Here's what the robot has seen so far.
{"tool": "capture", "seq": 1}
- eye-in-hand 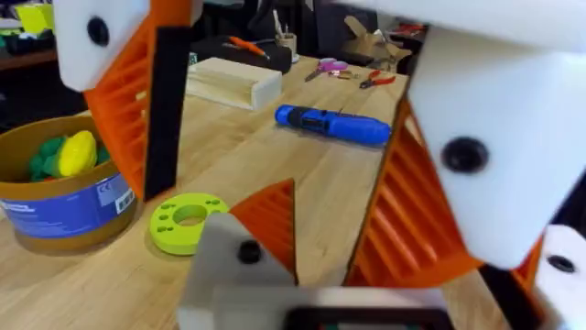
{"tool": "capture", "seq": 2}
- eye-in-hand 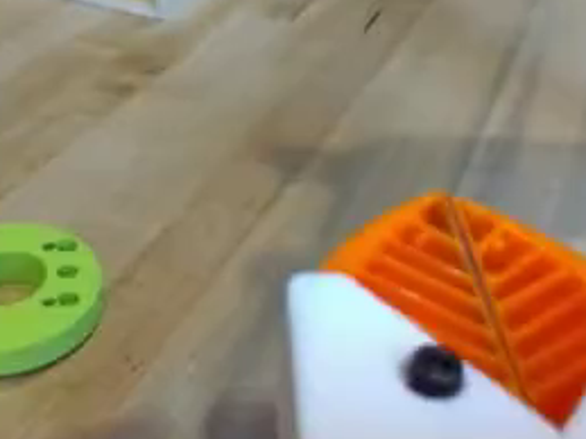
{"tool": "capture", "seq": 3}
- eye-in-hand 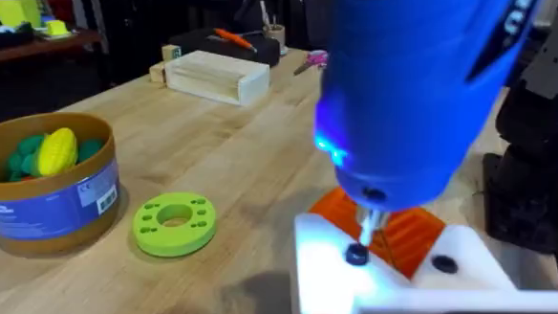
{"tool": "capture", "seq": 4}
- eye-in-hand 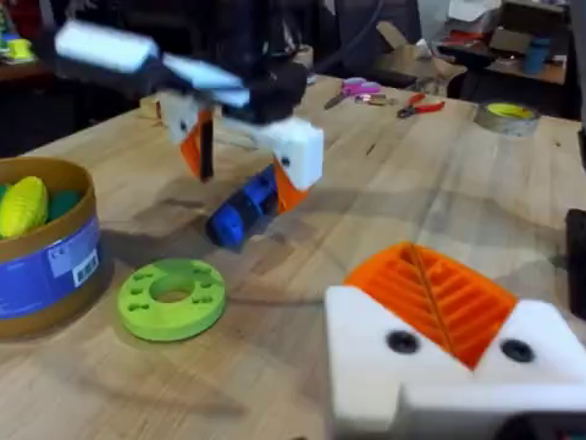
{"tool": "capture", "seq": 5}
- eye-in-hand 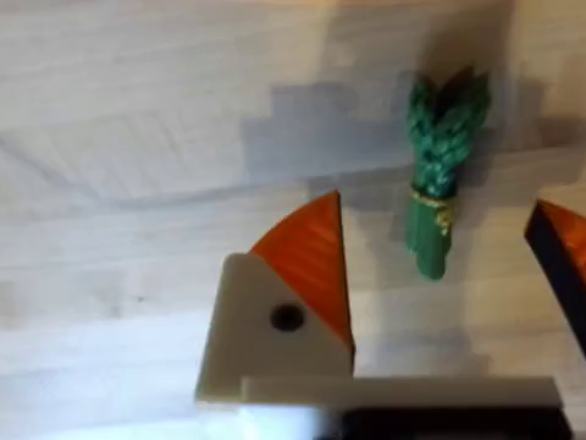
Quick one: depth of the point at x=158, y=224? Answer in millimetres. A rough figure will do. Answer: 238
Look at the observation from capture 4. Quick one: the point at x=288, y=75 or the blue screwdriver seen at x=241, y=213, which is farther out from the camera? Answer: blue screwdriver seen at x=241, y=213
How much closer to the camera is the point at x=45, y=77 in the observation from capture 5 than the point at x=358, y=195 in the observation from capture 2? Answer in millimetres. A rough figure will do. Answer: 295
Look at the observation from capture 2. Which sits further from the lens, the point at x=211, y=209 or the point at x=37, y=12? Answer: point at x=37, y=12
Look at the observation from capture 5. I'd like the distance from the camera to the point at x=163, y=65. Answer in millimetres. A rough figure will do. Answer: 185
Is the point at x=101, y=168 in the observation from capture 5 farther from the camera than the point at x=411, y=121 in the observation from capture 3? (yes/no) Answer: yes
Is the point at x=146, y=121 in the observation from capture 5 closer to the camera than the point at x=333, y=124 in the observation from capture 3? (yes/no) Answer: no
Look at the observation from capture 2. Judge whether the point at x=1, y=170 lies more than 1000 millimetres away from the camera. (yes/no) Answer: no
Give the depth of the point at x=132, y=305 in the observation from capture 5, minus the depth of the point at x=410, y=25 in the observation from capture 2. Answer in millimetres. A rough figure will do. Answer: -417
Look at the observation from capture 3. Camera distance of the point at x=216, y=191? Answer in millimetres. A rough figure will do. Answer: 450
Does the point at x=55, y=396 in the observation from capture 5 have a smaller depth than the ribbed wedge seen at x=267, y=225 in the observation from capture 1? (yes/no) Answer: no
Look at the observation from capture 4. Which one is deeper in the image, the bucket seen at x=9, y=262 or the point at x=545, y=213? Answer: point at x=545, y=213
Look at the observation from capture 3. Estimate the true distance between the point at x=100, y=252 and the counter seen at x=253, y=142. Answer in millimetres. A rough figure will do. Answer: 279
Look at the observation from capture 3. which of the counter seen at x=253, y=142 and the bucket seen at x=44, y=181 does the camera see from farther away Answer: counter
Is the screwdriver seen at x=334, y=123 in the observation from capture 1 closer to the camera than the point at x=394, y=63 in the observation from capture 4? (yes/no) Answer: yes
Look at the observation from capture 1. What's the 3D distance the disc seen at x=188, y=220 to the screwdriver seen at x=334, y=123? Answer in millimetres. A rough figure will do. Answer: 297
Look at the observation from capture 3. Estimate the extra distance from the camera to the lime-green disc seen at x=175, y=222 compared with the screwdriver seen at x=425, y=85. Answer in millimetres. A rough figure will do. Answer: 299
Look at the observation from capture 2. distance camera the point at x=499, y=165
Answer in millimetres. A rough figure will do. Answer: 522
